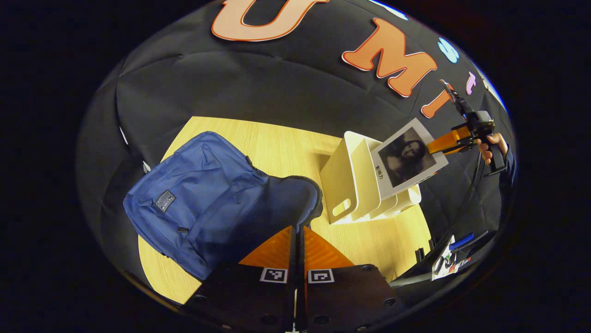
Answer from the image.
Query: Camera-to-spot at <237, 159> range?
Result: 339 mm
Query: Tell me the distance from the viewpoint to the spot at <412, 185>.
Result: 268 mm
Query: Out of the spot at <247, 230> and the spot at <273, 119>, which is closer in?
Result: the spot at <247, 230>
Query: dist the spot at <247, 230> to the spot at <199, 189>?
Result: 139 mm
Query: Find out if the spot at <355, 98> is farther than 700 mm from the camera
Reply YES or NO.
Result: NO
